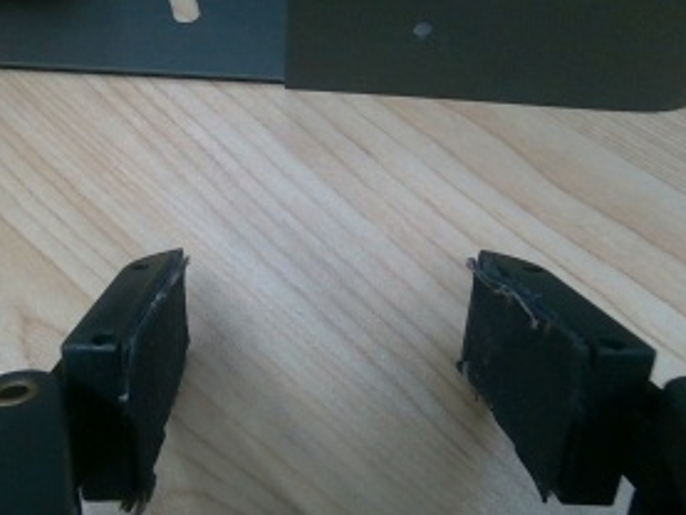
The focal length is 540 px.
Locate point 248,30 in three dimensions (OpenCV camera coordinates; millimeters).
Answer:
(-28, -66, 155)

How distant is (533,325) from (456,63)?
0.294ft

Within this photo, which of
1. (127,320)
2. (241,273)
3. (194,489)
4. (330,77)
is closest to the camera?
(127,320)

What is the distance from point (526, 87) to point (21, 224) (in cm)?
13.0

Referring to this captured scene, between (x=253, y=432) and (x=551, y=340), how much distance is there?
0.056 metres

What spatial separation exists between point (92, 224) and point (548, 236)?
4.09 inches

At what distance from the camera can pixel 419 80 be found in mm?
144

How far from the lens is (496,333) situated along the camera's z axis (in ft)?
0.267

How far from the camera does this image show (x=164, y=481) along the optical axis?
92mm

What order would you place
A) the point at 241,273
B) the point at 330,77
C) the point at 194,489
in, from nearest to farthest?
the point at 194,489 → the point at 241,273 → the point at 330,77

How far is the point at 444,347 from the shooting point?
0.112 m

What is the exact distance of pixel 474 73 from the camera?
0.143 metres

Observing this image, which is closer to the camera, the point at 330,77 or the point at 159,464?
the point at 159,464

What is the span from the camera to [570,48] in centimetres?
13.8

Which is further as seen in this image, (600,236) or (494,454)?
(600,236)

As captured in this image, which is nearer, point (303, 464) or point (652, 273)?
point (303, 464)

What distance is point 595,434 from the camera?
0.064 meters

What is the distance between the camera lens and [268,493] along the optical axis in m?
0.093

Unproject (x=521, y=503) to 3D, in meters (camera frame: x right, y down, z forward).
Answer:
(0.031, 0.043, 0.098)

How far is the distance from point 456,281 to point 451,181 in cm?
2.7

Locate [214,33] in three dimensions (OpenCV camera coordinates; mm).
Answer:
(-37, -65, 153)

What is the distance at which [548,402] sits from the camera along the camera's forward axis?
0.223 ft

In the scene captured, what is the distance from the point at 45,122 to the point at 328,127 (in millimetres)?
74
